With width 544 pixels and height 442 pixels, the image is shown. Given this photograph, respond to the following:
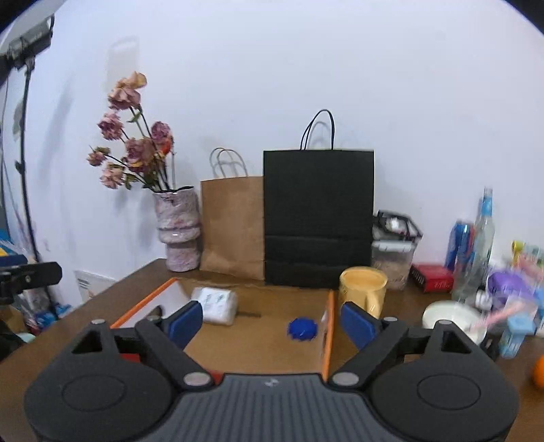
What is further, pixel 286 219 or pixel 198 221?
pixel 198 221

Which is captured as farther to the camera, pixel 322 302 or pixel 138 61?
pixel 138 61

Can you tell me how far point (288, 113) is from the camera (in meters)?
0.606

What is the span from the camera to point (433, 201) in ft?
1.863

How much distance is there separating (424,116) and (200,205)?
0.690 meters

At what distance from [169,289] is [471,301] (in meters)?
0.645

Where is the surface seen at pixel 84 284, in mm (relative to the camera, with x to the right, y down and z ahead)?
(-1065, 219, 1123)

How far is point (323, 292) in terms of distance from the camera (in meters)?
0.457

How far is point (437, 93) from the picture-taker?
1.535 feet

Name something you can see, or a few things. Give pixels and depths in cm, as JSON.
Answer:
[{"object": "jar", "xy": [391, 263], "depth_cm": 55.2}, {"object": "blue lid", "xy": [301, 329], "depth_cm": 43.1}, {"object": "box", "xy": [258, 340], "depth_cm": 42.9}, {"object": "white bowl", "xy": [447, 311], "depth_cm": 36.2}]

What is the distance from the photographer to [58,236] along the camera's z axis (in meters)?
1.100

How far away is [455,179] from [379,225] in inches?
10.76

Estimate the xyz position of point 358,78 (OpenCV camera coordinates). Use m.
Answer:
(0.220, -0.430, 0.522)

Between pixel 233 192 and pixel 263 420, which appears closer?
pixel 263 420

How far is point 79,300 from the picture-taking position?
121.6 cm

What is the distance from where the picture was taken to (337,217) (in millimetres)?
546

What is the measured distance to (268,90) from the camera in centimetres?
59.8

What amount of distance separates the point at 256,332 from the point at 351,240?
28.7 cm
